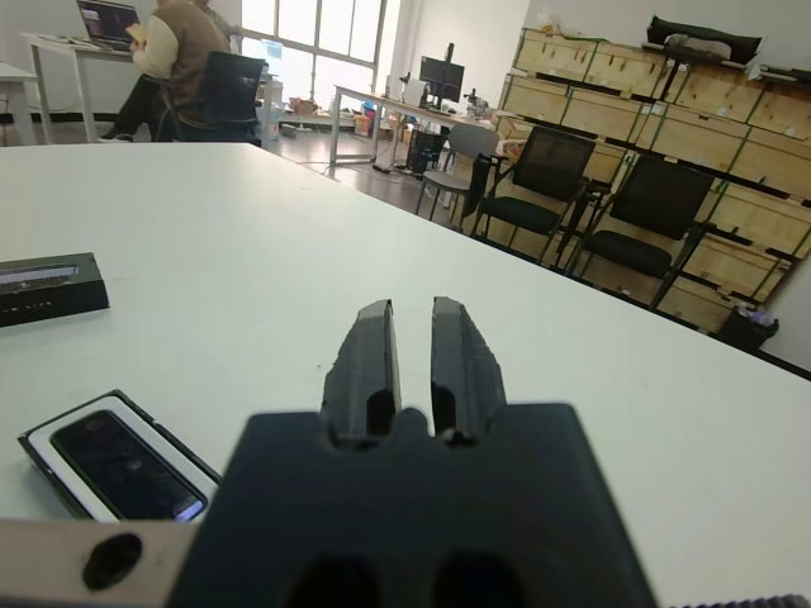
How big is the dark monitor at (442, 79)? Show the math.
True span ≈ 50.9 cm
Endpoints: (419, 74), (461, 84)
Span in the image = √((461 − 419)² + (84 − 74)²) = 43 px
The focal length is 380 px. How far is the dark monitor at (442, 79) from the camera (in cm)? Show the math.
Distance = focal length × true span / span in the image = 380 × 50.9 / 43 = 449.8 cm
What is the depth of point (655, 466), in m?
0.289
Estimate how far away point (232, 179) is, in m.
0.659
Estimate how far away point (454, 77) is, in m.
4.149
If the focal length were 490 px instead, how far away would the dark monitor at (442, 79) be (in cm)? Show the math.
Distance = focal length × true span / span in the image = 490 × 50.9 / 43 = 580.0 cm
